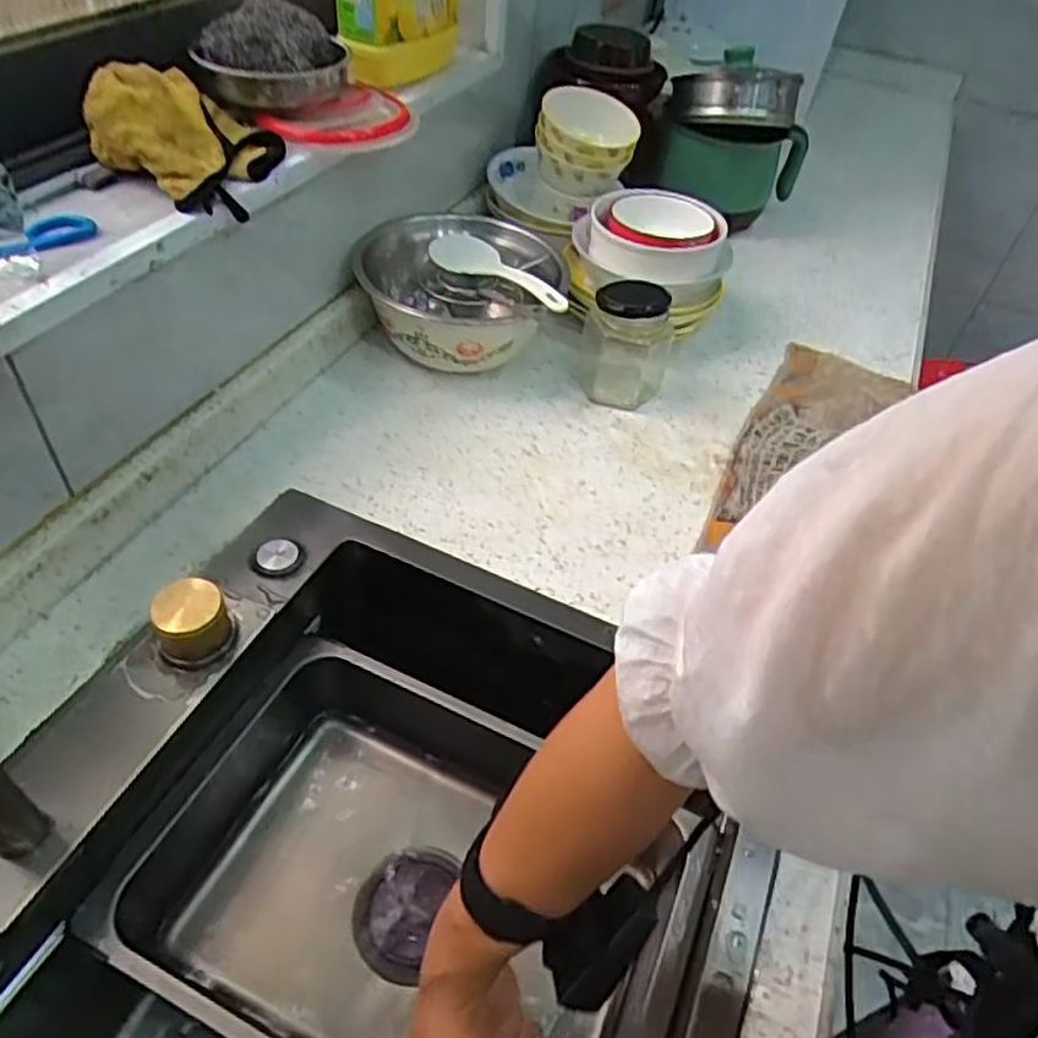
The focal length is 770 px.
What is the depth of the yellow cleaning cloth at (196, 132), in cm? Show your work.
Opposite edges: (90, 76), (265, 180)
Real size ≈ 15.9 cm
Size in the image = √((265 - 90)² + (180 - 76)²) = 204 px
Depth = focal length × real size / size in the image = 770 × 15.9 / 204 = 60.0 cm
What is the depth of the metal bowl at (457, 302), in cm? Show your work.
Opposite edges: (353, 275), (568, 275)
Real size ≈ 22.3 cm
Size in the image = 568 - 353 = 215 px
Depth = focal length × real size / size in the image = 770 × 22.3 / 215 = 79.9 cm
